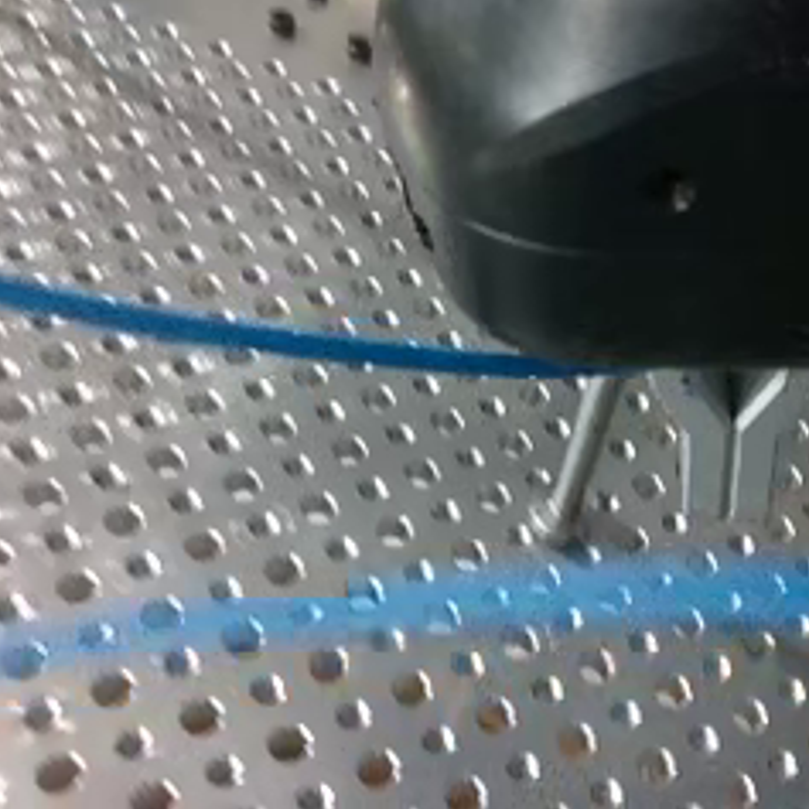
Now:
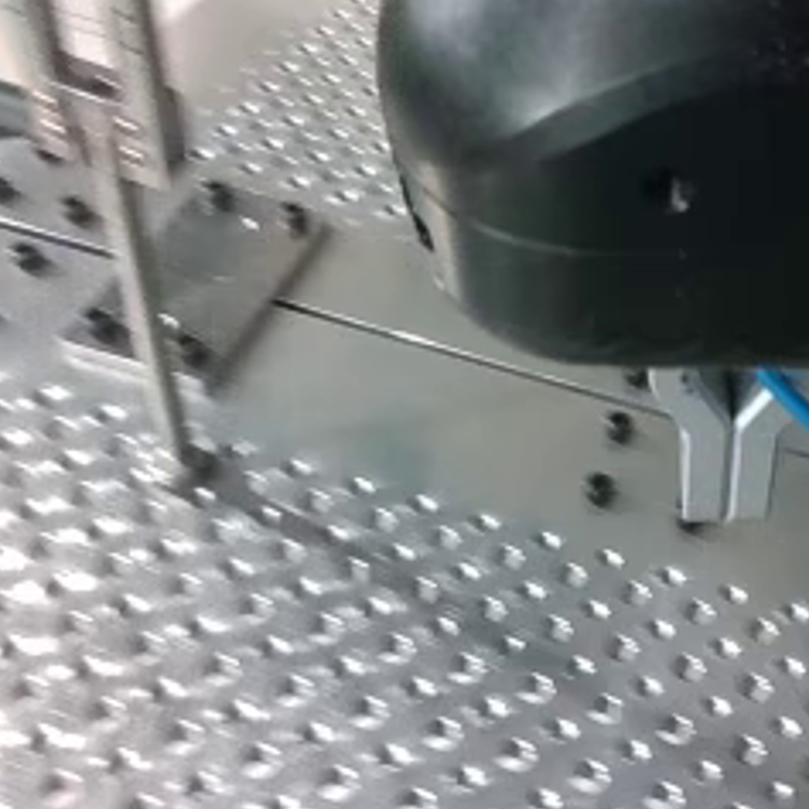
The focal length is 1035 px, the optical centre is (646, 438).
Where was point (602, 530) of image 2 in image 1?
[275, 46]
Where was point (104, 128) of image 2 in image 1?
out of view
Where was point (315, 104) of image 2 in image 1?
out of view
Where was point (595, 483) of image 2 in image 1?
[278, 13]
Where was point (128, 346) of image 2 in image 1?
out of view
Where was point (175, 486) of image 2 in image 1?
out of view
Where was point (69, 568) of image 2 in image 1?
out of view
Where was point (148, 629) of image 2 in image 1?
out of view
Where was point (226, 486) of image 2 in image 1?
out of view
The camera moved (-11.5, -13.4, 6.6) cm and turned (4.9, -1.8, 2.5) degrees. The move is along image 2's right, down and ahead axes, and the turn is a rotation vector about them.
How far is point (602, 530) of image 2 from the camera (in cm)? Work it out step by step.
In image 1: (275, 46)
Lens distortion: small
Corrected for the turn = (275, 46) rotated by (-4.9, 1.8, -2.5) degrees = (307, 163)
Shift in y = 163 - 530 = -367 px
Pixels from centre = 163 - 438 = -275 px
Depth = (focal length * move down - pixels from centre * move ahead) / shift = (1035 * (-13.4) - (-275) * 6.6) / (-367) = (-13869 - (-1815)) / (-367) = -12054 / (-367) = 32.8 cm
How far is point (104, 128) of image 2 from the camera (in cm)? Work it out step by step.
In image 1: out of view, so can't triangulate
Estimated depth: about 23.0 cm
